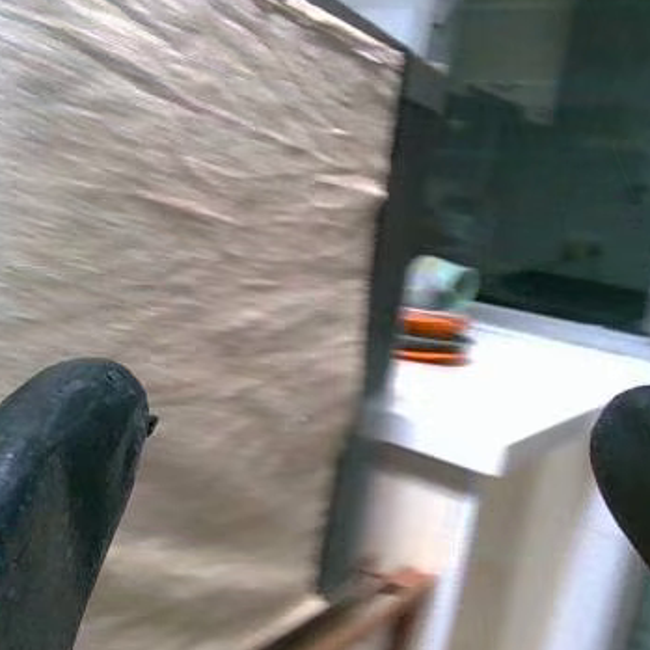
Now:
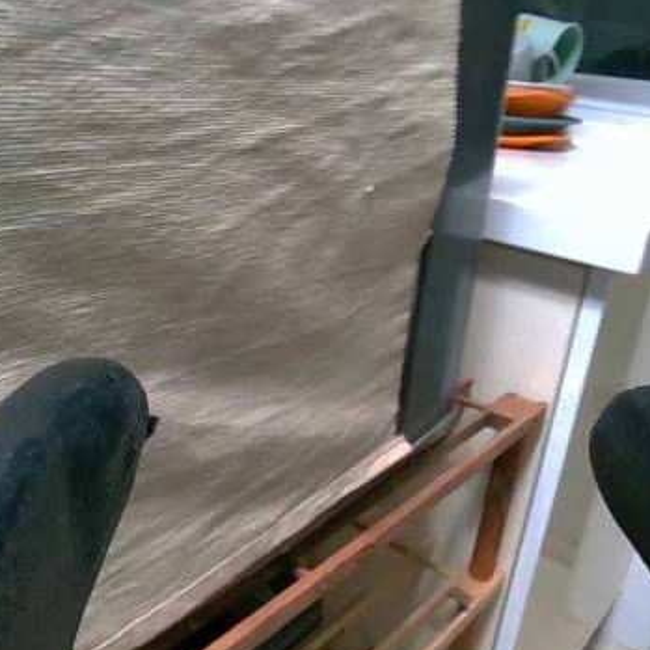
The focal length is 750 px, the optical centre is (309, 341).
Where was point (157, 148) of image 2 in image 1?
[176, 399]
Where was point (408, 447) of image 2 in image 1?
[326, 605]
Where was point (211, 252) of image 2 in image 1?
[200, 461]
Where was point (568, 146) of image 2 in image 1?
[464, 361]
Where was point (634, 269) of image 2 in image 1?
[497, 472]
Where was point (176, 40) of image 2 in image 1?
[193, 338]
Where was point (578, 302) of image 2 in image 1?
[460, 495]
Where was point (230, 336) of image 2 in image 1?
[204, 515]
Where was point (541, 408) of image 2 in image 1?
[432, 580]
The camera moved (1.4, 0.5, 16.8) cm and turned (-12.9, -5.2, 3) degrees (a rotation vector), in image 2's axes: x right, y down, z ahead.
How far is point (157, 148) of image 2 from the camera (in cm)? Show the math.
Match in image 1: (176, 399)
Lens distortion: small
Corrected for the turn = (176, 399) rotated by (12.9, 5.2, -3) degrees = (244, 235)
Parallax in x = 244 - 157 = 87 px
Pixels from centre = 244 - 309 = -65 px
Depth = (focal length * move right - pixels from centre * move ahead) / parallax = (750 * 1.4 - (-65) * 16.8) / 87 = (1050 - (-1092)) / 87 = 2142 / 87 = 24.6 cm
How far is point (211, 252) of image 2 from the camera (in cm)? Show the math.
Match in image 1: (200, 461)
Lens distortion: small
Corrected for the turn = (200, 461) rotated by (12.9, 5.2, -3) degrees = (272, 294)
Parallax in x = 272 - 211 = 61 px
Pixels from centre = 272 - 309 = -37 px
Depth = (focal length * move right - pixels from centre * move ahead) / parallax = (750 * 1.4 - (-37) * 16.8) / 61 = (1050 - (-621.6)) / 61 = 1671.6 / 61 = 27.4 cm
